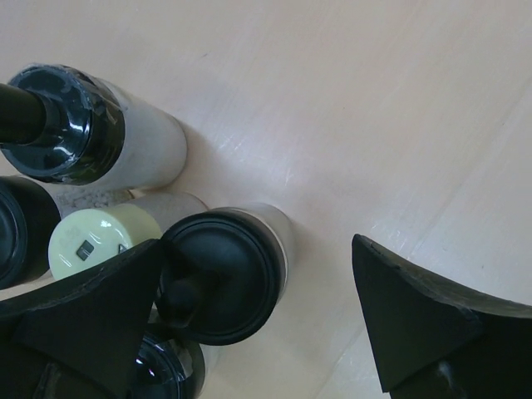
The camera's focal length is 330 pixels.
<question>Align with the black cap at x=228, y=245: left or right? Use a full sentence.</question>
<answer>Relative to the gripper, the black cap at x=228, y=245 is on the left.</answer>
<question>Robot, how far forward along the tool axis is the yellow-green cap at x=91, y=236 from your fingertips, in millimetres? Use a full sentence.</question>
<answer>Depth-wise, along the approach, the yellow-green cap at x=91, y=236 lies in front of the fingers by 7 millimetres.</answer>
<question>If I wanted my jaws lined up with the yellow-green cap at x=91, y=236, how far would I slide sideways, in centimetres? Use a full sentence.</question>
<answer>The side-to-side move that centers the gripper on the yellow-green cap at x=91, y=236 is 7.9 centimetres left.</answer>
